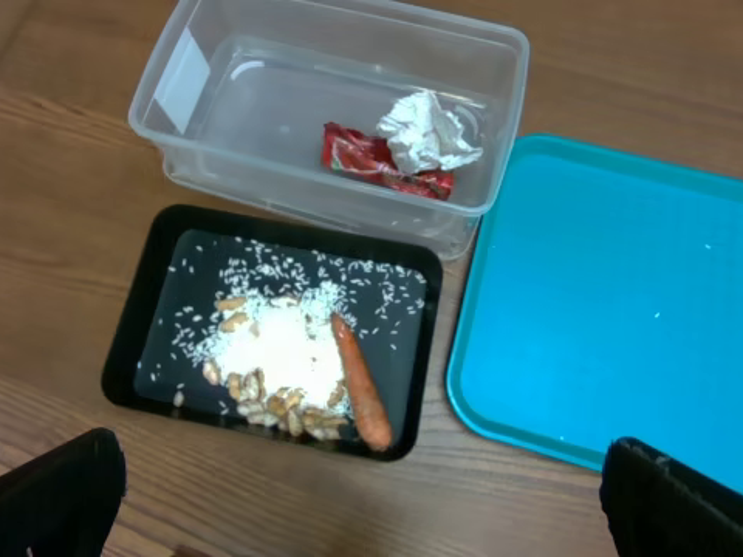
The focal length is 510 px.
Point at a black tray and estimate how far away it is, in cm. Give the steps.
Position in the image: (186, 226)
Endpoints: (127, 303), (428, 358)
Size in pixels = sqrt((428 - 127)^2 + (358 - 303)^2) = 306 px
True size: about 27.7 cm
Depth = focal length * true size / size in pixels = 510 * 27.7 / 306 = 46.2 cm
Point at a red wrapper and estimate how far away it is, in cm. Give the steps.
Position in the image: (355, 152)
Endpoints: (324, 142), (453, 185)
Size in pixels = sqrt((453 - 324)^2 + (185 - 142)^2) = 136 px
True size: about 13.4 cm
Depth = focal length * true size / size in pixels = 510 * 13.4 / 136 = 50.2 cm
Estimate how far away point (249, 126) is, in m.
0.527
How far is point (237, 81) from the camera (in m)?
0.543
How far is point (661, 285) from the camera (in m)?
0.474
